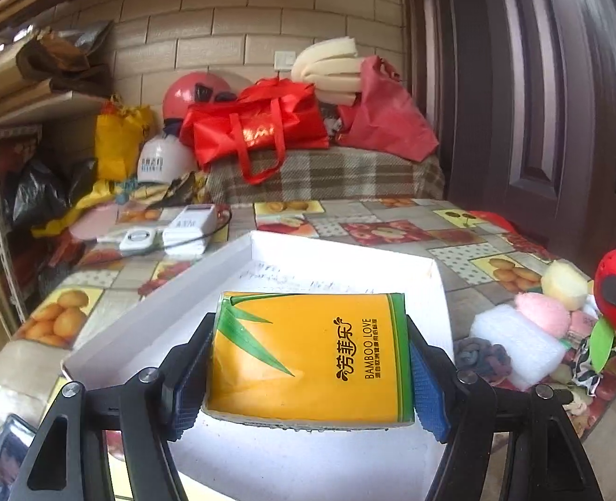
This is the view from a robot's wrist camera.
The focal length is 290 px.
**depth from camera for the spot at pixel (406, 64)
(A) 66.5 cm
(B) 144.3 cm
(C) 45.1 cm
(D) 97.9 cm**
(D)

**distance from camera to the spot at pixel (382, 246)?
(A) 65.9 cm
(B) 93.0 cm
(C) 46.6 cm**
(C)

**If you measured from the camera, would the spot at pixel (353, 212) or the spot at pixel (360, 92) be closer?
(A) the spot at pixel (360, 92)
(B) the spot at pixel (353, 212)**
(B)

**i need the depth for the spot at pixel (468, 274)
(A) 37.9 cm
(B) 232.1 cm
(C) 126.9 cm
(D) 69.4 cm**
(A)

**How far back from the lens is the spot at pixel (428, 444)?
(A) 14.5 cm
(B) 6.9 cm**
(A)

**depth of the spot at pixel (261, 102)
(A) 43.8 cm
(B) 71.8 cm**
(B)

